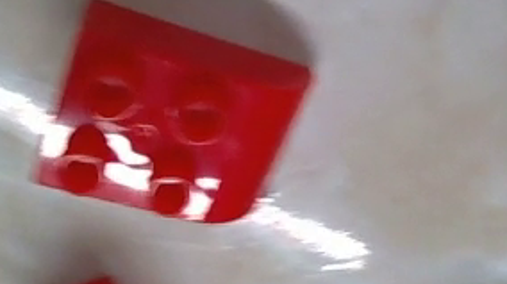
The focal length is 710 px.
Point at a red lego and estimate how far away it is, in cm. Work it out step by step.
Position in the image: (170, 118)
Edge pixels: (62, 89), (273, 156)
Span in the image = sqrt((273 - 62)**2 + (156 - 89)**2) = 221 px
True span ~ 4.2 cm
Depth = focal length * true span / span in the image = 710 * 4.2 / 221 = 13.5 cm
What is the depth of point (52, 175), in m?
0.125
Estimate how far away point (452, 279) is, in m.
0.183
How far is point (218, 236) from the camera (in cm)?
16.3
